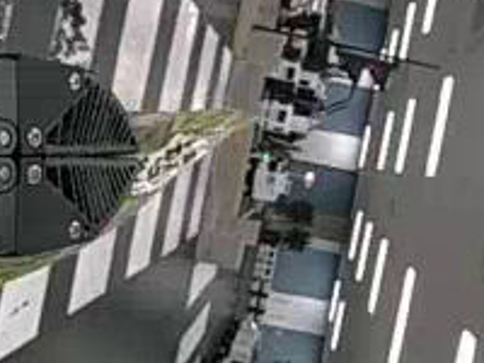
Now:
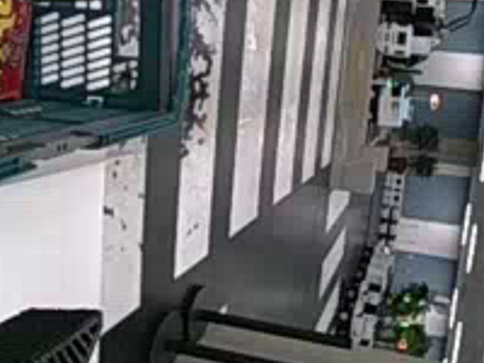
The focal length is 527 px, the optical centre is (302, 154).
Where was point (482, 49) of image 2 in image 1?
[359, 132]
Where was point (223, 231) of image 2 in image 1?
[61, 308]
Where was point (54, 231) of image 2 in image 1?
out of view
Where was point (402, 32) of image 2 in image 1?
[283, 110]
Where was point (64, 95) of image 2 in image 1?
out of view
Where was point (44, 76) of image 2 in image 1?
out of view
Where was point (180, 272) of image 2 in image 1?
out of view
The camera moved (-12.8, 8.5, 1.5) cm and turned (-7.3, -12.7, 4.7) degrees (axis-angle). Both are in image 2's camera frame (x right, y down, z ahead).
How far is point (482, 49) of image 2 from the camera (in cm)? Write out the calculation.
Match in image 1: (359, 132)
Lens distortion: small
Without the rotation = (359, 132) rotated by (7.3, 12.7, -4.7) degrees = (479, 51)
Parallax in x = 479 - 482 = -3 px, too small to triangulate
Estimated depth ≈ 1364.7 cm
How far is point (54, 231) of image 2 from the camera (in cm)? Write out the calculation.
Match in image 1: out of view, so can't triangulate
Estimated depth ≈ 56.3 cm
